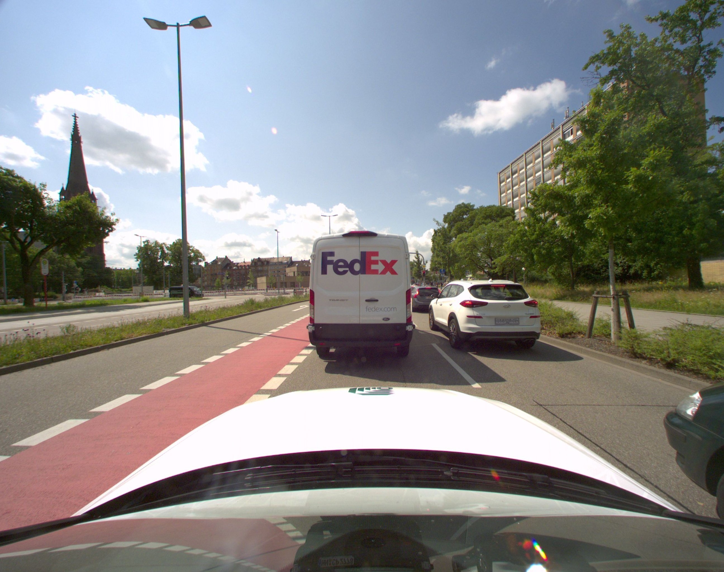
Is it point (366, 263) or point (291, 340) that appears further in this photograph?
point (291, 340)

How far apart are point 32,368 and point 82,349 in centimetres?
106

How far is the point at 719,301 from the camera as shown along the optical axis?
31.5 ft

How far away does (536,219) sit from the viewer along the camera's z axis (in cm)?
1850

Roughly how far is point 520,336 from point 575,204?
3.28 meters

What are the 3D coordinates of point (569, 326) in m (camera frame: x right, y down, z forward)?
(5.39, 1.10, 7.22)

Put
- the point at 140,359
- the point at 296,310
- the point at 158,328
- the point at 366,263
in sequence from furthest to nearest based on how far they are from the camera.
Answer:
the point at 296,310, the point at 158,328, the point at 140,359, the point at 366,263

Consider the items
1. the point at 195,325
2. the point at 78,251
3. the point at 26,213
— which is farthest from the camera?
the point at 78,251

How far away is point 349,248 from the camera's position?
516 cm

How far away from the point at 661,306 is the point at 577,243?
8393 mm

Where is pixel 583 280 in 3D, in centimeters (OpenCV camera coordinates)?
(2168, -37, 2708)

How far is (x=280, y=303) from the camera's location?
766 inches

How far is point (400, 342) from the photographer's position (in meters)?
4.98

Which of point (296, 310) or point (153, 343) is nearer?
point (153, 343)

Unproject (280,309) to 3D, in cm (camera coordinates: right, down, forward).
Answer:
(-565, 159, 1757)

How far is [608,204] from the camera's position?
6188 mm

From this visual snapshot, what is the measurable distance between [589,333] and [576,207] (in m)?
3.18

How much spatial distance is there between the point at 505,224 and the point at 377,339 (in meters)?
31.3

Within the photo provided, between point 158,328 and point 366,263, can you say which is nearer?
point 366,263

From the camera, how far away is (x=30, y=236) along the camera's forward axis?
69.9 ft

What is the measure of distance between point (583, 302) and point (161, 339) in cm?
1884

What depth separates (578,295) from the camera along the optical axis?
1589 centimetres

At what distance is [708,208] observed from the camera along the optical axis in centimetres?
1221
